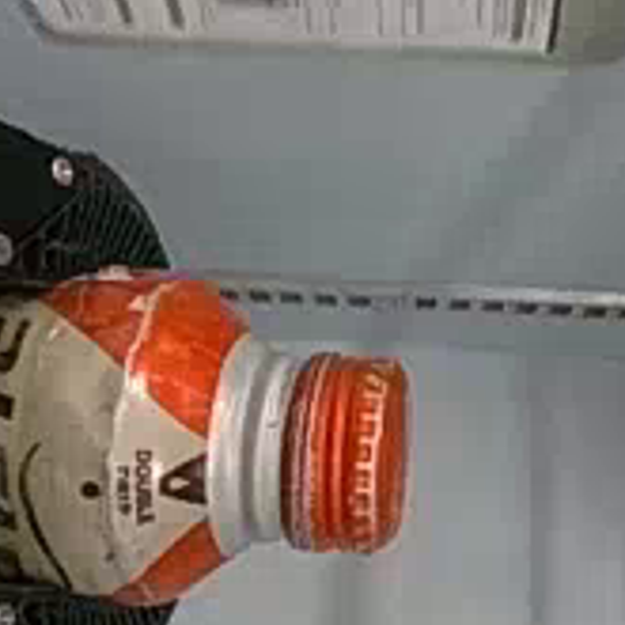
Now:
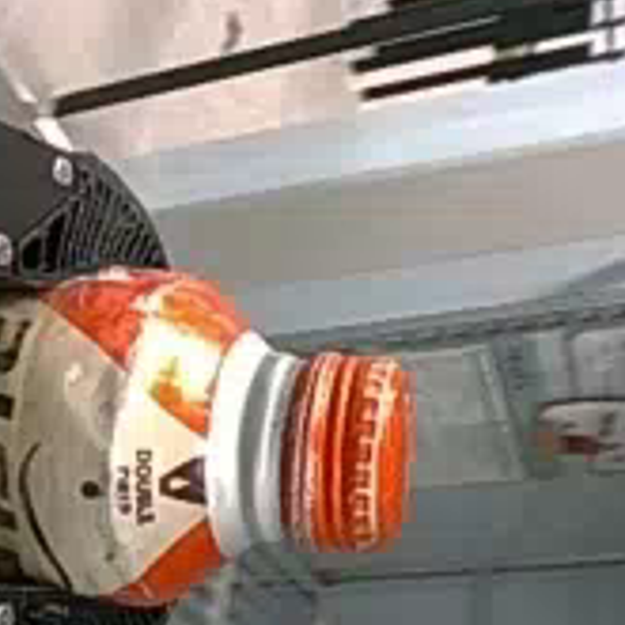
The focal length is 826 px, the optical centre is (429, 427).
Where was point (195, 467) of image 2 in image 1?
moved
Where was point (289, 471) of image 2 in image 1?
moved
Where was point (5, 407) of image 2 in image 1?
moved
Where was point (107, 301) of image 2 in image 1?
moved
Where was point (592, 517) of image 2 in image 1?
out of view
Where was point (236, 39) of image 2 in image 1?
out of view
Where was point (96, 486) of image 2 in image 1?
moved
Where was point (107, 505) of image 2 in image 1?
moved
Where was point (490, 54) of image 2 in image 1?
out of view
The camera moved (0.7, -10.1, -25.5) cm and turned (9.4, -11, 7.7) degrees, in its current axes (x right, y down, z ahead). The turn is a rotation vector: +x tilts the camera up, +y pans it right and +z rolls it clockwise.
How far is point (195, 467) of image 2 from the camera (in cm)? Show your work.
Match in image 1: it moved, so can't triangulate
Estimated depth ≈ 14.3 cm
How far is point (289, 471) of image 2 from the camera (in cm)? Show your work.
Match in image 1: it moved, so can't triangulate
Estimated depth ≈ 15.1 cm
